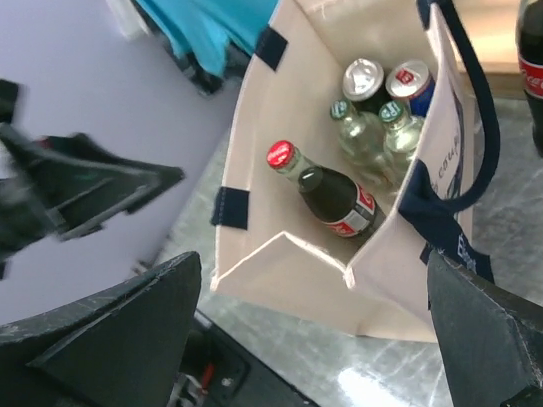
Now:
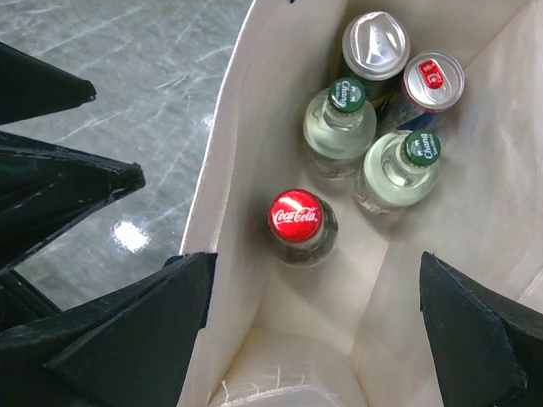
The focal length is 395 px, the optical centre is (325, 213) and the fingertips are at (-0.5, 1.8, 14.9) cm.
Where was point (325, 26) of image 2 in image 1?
[323, 82]
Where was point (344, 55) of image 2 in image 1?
[344, 94]
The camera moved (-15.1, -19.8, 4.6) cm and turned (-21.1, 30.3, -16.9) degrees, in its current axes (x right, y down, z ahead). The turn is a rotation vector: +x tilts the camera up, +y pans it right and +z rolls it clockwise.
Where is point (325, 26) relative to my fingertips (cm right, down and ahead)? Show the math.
In image 1: (323, 82)
Lens distortion: small
With the camera's turn undone = (323, 82) rotated by (21.1, -30.3, 16.9) degrees = (149, -182)
Shift in y = -182 - 26 = -208 px
Pixels from centre = -182 - 213 = -395 px
Depth = (focal length × move down - pixels from centre × move ahead) / shift = (395 × (-19.8) - (-395) × 4.6) / (-208) = (-7821 - (-1817)) / (-208) = -6004 / (-208) = 28.9 cm
Right of the camera ≈ 0.0 cm
Down from the camera ≈ -13.8 cm
From the fingertips = (right, down, depth) - fingertips = (0.0, -13.8, 28.9) - (-0.5, 1.8, 14.9) = (0.5, -15.6, 14.0) cm
Is that point where the fingertips would close? no
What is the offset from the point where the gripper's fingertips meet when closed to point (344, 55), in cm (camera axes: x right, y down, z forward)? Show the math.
In image 1: (344, 94)
Lens distortion: small
With the camera's turn undone = (344, 94) rotated by (21.1, -30.3, 16.9) degrees = (175, -143)
Shift in y = -143 - 55 = -198 px
Pixels from centre = -143 - 213 = -356 px
Depth = (focal length × move down - pixels from centre × move ahead) / shift = (395 × (-19.8) - (-356) × 4.6) / (-198) = (-7821 - (-1637.6)) / (-198) = -6183.4 / (-198) = 31.2 cm
Right of the camera = (x - centre x) × depth / focal length = (344 - 325) × 31.2 / 395 = 1.5 cm
Down from the camera = (y - centre y) × depth / focal length = (55 - 213) × 31.2 / 395 = -12.5 cm
From the fingertips = (right, down, depth) - fingertips = (1.5, -12.5, 31.2) - (-0.5, 1.8, 14.9) = (2.0, -14.3, 16.3) cm
Is that point where the fingertips would close? no
